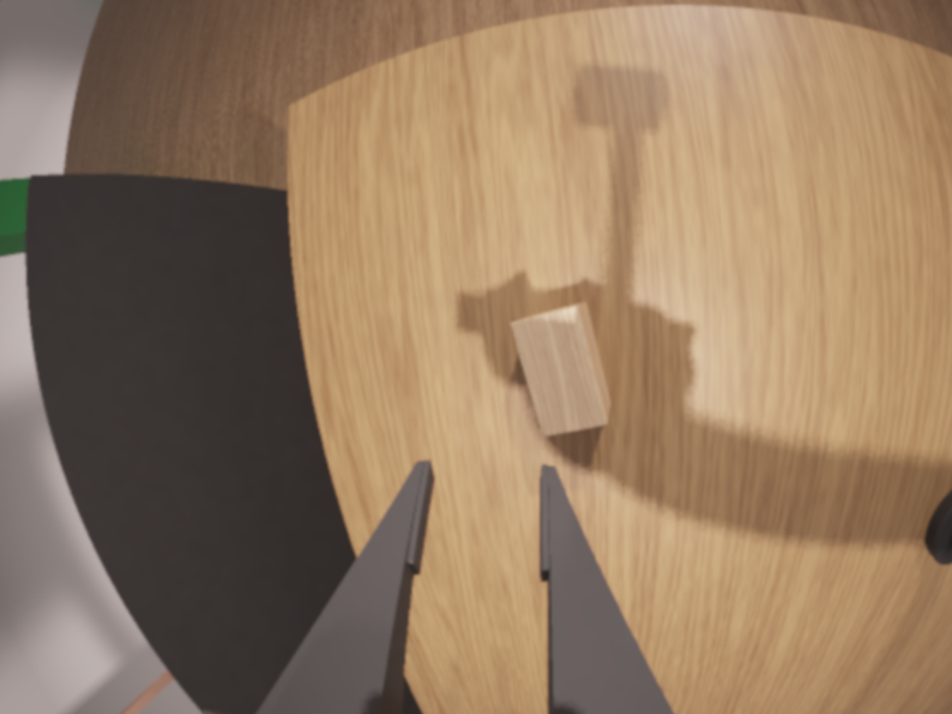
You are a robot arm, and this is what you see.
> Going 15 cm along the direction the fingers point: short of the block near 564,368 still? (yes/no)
No
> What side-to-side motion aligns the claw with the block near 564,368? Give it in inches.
1.3 in to the right
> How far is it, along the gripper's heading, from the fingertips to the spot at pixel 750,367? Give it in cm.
14.0 cm
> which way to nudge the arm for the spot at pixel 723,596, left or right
Right
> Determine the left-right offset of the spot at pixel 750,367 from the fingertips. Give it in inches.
6.9 in to the right
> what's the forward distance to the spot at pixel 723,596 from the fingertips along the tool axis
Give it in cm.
2.9 cm
